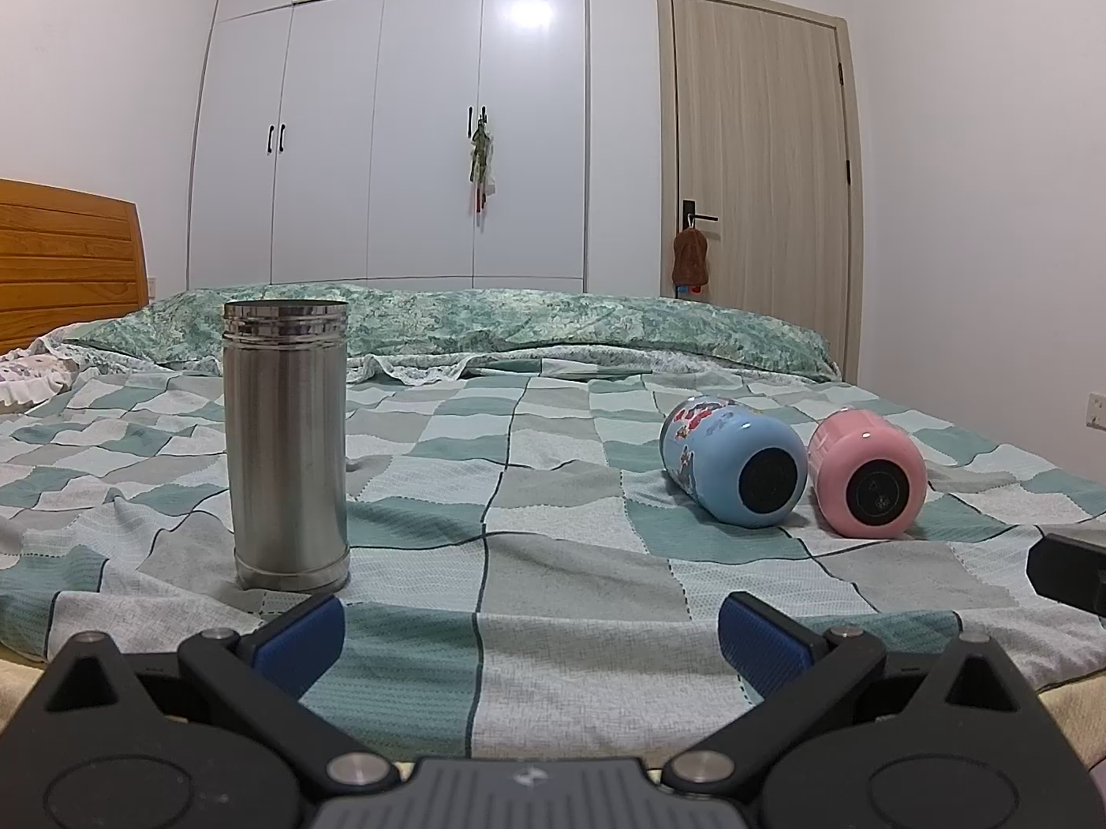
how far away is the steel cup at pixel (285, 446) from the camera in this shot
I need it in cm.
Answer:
26.1 centimetres
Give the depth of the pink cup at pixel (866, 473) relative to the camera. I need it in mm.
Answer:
340 millimetres
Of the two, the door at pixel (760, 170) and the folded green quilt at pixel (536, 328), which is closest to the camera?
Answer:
the folded green quilt
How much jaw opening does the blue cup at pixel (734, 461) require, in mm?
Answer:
75 millimetres
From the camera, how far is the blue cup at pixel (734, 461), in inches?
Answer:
14.5 inches
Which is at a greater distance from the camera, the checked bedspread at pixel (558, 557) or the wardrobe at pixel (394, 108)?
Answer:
the wardrobe
